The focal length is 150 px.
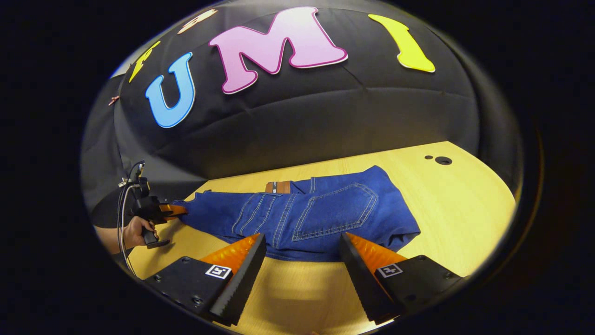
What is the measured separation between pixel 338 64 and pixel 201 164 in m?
0.58

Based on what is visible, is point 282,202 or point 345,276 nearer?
point 345,276

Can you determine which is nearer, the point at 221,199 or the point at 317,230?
the point at 317,230

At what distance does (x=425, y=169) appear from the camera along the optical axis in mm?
251

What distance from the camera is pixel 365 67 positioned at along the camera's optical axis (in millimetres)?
253

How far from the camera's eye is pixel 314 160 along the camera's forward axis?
0.45 metres

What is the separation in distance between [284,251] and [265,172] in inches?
13.17

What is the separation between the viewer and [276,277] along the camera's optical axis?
0.496ft

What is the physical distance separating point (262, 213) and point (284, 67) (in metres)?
0.37

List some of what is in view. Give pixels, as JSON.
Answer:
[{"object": "wooden table", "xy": [465, 209]}]

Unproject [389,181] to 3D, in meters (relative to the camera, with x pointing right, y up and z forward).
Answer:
(0.161, -0.020, 0.227)

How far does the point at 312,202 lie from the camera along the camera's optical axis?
24.4 cm

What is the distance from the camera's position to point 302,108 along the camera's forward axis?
1.141 feet

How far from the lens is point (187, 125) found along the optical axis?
376 millimetres

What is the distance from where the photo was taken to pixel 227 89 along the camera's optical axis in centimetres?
31.0

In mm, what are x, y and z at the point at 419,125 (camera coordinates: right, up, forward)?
(364, 155, 317)

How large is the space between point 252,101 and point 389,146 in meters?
0.42

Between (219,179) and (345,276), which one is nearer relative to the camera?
(345,276)
